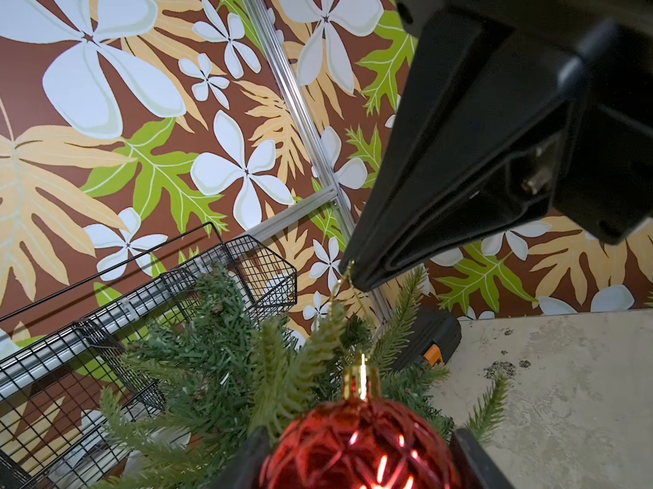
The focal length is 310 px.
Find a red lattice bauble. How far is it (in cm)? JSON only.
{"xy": [358, 485], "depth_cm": 6.2}
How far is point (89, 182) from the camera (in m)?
0.43
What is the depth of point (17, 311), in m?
0.34
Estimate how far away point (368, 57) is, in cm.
63.9
